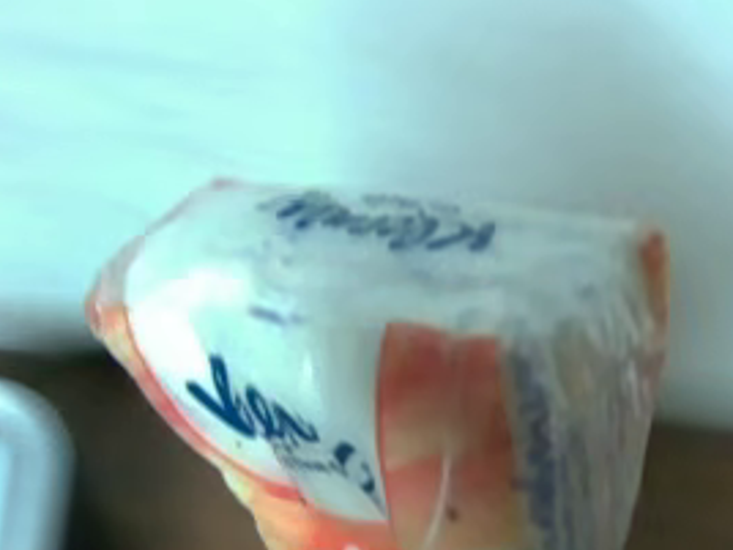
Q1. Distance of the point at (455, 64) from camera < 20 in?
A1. Yes.

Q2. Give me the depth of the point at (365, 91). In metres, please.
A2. 0.215 m.

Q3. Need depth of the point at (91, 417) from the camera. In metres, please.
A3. 0.329 m.

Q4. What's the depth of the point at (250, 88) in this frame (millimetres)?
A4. 221 mm.

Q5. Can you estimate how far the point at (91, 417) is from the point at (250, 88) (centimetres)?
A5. 16.0 cm.

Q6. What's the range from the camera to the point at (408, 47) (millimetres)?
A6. 203 mm.

